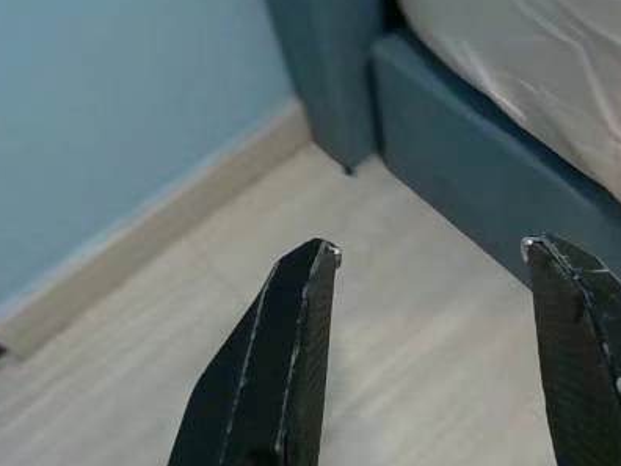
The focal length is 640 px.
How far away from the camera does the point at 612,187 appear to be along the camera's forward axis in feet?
1.401

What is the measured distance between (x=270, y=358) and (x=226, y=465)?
14 millimetres

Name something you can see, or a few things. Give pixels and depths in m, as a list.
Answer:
- pale wood floor (400,411): 0.638 m

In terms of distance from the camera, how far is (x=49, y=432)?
2.344 feet

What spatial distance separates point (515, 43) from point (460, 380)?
1.144 feet

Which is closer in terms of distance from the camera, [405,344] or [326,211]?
[405,344]

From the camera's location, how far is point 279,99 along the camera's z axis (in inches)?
30.31

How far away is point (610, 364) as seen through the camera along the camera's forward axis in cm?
7.1

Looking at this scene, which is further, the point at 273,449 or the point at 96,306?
the point at 96,306

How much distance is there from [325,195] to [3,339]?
0.384 meters

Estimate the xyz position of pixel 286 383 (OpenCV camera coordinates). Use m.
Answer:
(-0.003, 0.017, 0.074)

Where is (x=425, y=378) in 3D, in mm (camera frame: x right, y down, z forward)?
(117, 148, 649)

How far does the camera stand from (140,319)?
0.759 m

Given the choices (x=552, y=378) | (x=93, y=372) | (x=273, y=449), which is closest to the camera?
(x=273, y=449)

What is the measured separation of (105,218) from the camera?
73.1 centimetres

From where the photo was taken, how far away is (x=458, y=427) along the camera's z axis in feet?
2.025

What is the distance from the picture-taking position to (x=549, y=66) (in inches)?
16.48
